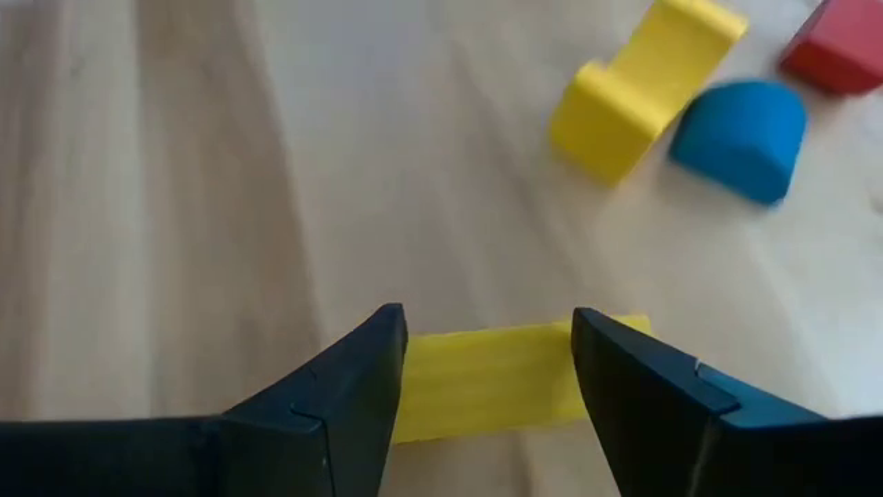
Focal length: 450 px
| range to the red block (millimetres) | 150 |
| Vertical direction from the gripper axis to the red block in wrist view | up |
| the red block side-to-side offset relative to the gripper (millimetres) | 117 to the right |
